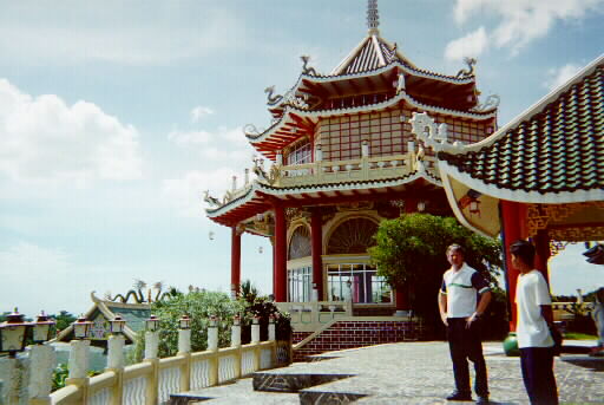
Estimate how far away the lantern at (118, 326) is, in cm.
781.2
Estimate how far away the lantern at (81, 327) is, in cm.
664.8
